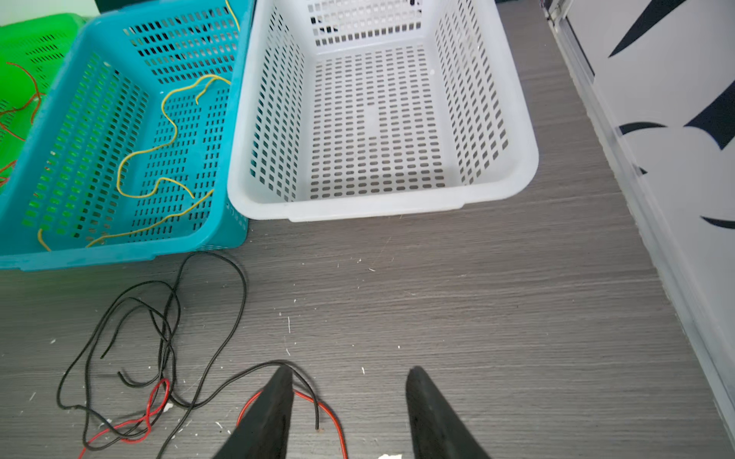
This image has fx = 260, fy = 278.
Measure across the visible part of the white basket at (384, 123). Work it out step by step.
Physical size ≈ 26.0 cm
Opposite edges: (238, 110), (526, 110)
Size in the image = 526 - 238 = 288 px
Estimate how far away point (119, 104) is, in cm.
39.2
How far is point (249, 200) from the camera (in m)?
0.227
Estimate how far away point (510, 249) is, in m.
0.279
